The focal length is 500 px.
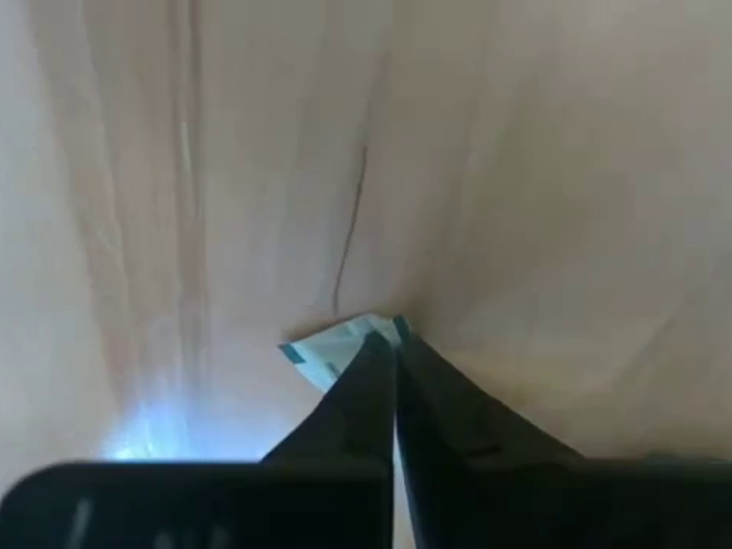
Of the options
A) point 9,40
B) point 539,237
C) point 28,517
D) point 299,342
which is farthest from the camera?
point 299,342

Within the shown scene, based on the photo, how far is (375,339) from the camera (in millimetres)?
96

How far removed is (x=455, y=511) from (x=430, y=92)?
0.057m

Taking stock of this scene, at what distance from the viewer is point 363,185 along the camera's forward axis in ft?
0.261

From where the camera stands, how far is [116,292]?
9.8 centimetres

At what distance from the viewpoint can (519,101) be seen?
70mm

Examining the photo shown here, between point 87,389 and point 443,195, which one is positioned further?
point 87,389

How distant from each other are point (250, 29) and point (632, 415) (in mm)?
115

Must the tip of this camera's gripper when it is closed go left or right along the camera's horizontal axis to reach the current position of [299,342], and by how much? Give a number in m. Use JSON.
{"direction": "left", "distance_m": 0.019}

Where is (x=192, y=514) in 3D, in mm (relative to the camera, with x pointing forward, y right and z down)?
(35, -13, 17)

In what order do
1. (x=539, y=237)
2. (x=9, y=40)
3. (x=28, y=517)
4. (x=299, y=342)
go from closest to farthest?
(x=28, y=517), (x=9, y=40), (x=539, y=237), (x=299, y=342)

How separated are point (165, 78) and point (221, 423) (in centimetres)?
9.0

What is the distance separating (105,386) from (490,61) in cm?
11.2

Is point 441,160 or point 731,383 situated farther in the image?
point 731,383

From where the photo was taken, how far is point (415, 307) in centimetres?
9.8

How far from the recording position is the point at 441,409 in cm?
7.1

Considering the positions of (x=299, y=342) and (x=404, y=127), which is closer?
(x=404, y=127)

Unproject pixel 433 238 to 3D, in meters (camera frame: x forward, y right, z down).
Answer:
(0.086, 0.012, -0.006)

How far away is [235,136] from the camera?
7.4 cm

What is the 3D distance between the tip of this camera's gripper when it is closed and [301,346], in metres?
0.019

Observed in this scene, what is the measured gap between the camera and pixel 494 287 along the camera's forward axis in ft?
0.307

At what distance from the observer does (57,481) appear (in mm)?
34

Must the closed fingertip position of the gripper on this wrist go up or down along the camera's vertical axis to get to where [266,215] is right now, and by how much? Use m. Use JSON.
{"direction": "up", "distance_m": 0.029}

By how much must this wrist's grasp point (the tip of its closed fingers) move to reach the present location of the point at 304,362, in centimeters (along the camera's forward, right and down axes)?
(0.0, -1.9, 0.1)

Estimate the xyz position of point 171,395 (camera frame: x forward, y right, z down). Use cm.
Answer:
(12.1, -4.8, 3.0)
